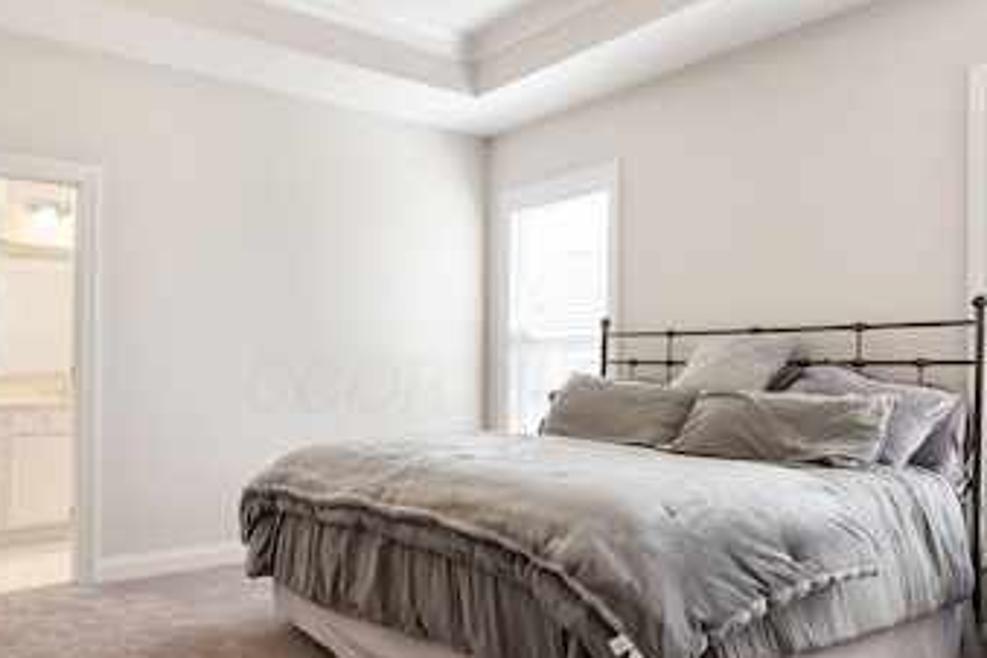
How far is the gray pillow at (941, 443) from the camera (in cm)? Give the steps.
Edge pixels: (963, 394), (924, 469)
Actual size: about 31.3 cm
Size in pixels = sqrt((963 - 924)^2 + (469 - 394)^2) = 85 px
Focal length: about 820 px
Distance from the camera = focal length * actual size / size in pixels = 820 * 31.3 / 85 = 302.0 cm
